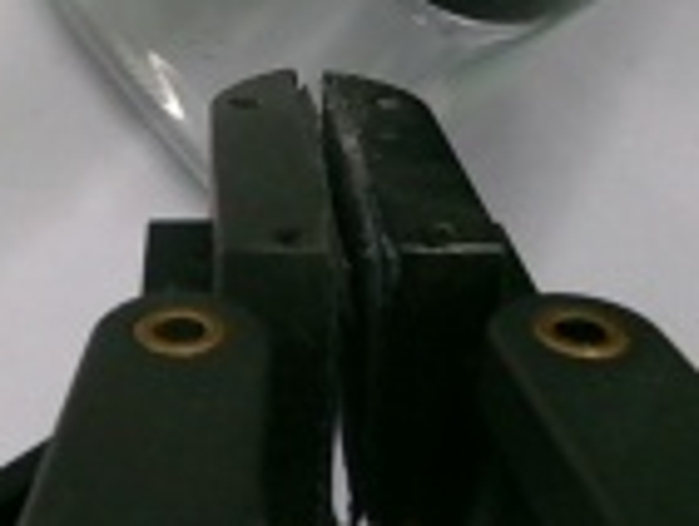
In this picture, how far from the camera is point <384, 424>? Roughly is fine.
~3 inches.
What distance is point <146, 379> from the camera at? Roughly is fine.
~3 inches.
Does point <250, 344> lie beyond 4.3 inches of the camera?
Nope.
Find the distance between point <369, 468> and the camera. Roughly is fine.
~3 inches.
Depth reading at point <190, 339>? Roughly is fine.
~3 inches.
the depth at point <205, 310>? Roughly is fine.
~3 inches.
